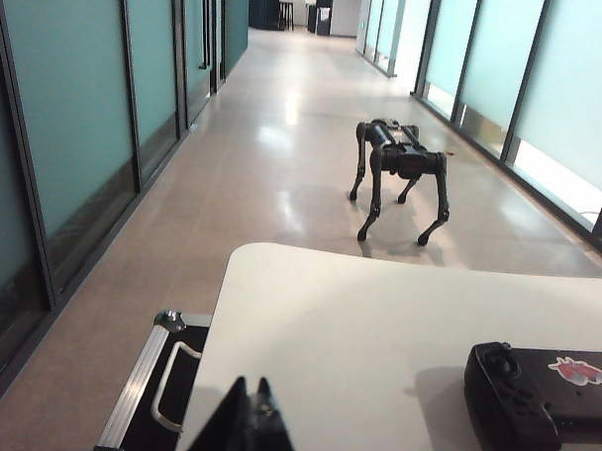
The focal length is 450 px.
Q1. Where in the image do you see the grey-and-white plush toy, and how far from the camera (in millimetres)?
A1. not in the image

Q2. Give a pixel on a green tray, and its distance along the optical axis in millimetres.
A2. green tray not visible

